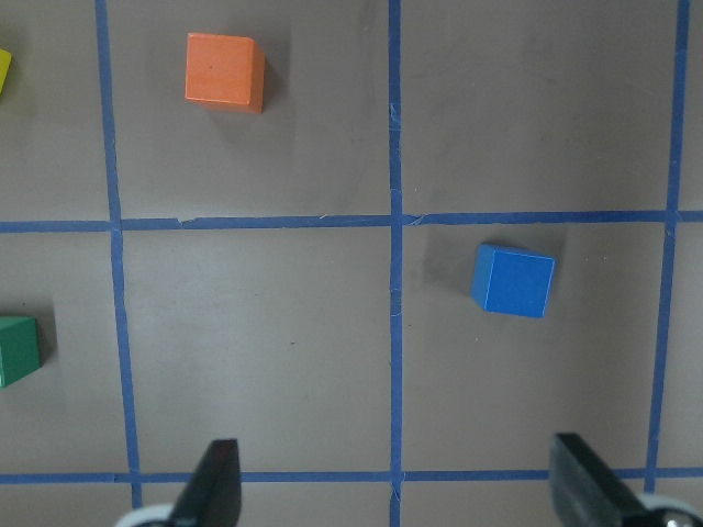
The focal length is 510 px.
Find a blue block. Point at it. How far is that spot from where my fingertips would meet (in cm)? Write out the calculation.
Where the fingertips would meet: at (391, 447), depth ≈ 16.0 cm
Blue block: at (511, 277), depth ≈ 39.5 cm
Ahead = object depth − fingertip depth = 39.5 − 16.0 = 23.5 cm
Right of the fingertips ≈ 11.0 cm
Down from the fingertips ≈ -4.7 cm
Total distance = √(ahead² + right² + down²) = √(23.5² + 11.0² + (-4.7)²) = 26.4 cm
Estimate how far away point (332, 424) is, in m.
0.469
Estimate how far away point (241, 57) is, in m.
0.377
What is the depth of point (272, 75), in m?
0.425
